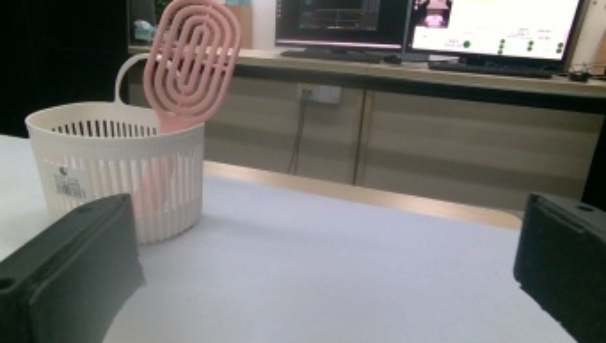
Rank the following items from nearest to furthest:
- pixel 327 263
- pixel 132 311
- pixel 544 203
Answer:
pixel 544 203 → pixel 132 311 → pixel 327 263

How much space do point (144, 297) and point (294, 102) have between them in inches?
52.99

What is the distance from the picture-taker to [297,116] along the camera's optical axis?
5.175ft

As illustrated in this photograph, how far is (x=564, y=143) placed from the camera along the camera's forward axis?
134.6 cm

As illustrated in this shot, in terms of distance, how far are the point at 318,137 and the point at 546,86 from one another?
0.789 meters

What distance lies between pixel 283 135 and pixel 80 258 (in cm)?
157.1

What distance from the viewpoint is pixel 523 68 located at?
155.6 cm

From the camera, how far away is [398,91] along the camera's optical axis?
1151 millimetres

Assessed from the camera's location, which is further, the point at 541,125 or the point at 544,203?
the point at 541,125

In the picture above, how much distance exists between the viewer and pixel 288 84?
60.89 inches

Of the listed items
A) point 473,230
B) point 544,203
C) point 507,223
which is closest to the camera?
point 544,203

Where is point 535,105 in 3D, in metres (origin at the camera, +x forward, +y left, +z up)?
(1.059, -0.626, 0.177)

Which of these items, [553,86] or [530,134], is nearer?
[553,86]

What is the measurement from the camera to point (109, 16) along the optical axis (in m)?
1.304

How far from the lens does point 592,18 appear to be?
86.22 inches

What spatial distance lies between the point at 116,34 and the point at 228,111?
1.709 feet

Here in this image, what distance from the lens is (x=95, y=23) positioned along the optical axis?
131.6cm

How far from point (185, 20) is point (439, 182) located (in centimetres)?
134.3

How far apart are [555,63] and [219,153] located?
141.9 cm

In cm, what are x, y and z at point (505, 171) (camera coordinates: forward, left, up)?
(143.6, -74.1, 0.0)

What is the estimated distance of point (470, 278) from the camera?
0.317 m

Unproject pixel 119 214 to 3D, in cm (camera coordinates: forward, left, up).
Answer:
(7.6, 3.7, -0.9)

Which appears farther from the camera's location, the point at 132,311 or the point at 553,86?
the point at 553,86
